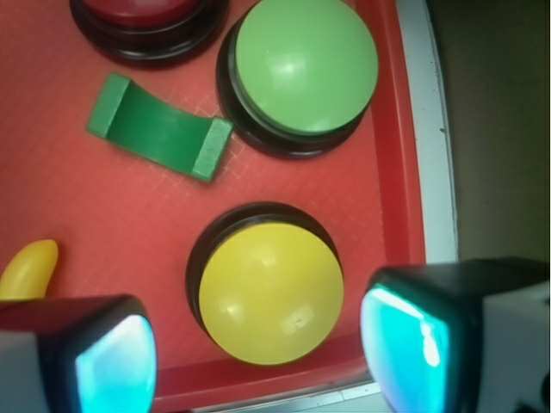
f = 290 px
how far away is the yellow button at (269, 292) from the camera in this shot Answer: 13.2 centimeters.
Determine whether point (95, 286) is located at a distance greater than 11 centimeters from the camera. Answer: Yep.
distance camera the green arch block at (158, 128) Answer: 14.3 centimeters.
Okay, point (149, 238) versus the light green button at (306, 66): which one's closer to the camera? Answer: The light green button at (306, 66).
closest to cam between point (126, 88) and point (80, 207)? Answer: Point (126, 88).
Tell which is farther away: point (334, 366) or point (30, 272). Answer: Point (334, 366).
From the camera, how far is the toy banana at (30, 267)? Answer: 13.6 centimeters.
